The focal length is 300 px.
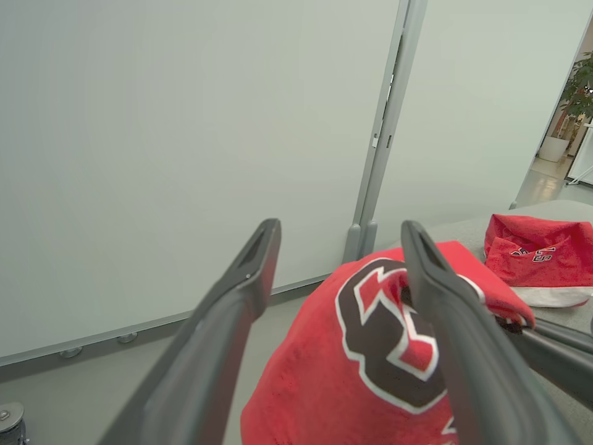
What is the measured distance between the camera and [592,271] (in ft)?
1.191

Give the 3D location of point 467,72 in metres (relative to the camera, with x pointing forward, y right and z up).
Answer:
(0.791, 0.486, 0.429)

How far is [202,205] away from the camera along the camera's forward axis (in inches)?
24.05

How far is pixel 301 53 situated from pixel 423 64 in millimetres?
347

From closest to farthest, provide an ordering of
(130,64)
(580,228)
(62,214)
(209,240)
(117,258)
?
(580,228) → (130,64) → (62,214) → (117,258) → (209,240)

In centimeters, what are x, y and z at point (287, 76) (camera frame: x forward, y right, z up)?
(57.4, -1.6, 28.1)

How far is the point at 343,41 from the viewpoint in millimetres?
594

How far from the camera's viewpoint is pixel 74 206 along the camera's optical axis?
508 mm

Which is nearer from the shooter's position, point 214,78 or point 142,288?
point 214,78

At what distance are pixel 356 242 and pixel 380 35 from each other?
0.527 m

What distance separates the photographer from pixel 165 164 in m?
0.545

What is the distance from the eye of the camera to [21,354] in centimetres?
57.0

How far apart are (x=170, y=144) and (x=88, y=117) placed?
11.7 cm

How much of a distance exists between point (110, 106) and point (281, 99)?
28.4 centimetres

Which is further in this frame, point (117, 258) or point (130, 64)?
point (117, 258)

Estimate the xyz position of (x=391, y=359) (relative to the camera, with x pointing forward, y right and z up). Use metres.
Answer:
(0.099, 0.032, -0.046)

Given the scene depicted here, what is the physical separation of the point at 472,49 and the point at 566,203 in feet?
1.959

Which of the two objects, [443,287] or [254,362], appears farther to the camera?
[254,362]

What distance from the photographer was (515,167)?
1.177 meters

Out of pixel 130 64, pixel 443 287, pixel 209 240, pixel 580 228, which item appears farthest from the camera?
pixel 209 240

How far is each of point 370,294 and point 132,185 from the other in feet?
1.729

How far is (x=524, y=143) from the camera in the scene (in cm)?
112.5

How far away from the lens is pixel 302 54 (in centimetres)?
56.6
